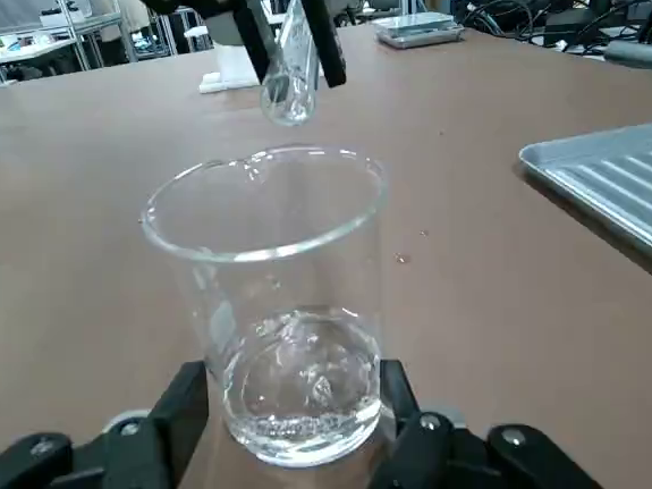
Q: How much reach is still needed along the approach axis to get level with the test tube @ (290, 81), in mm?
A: I'd say 63 millimetres.
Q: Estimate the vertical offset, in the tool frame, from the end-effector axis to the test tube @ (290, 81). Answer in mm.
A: Go 112 millimetres up.
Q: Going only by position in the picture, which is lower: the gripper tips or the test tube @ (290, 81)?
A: In the picture, the gripper tips appear lower than the test tube @ (290, 81).
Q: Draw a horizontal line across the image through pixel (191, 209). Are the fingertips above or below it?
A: In the image, the fingertips are below pixel (191, 209).
